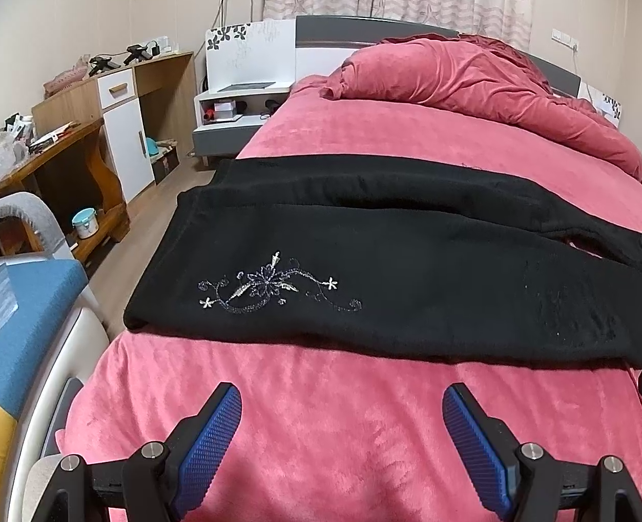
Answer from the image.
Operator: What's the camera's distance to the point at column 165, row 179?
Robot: About 166 cm.
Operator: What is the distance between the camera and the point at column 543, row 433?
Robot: About 18 cm.
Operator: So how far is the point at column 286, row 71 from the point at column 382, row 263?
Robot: About 173 cm.
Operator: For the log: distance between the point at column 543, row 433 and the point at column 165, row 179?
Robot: About 195 cm.
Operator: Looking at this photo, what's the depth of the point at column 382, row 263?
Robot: About 31 cm.
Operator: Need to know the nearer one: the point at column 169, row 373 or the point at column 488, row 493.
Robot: The point at column 488, row 493.
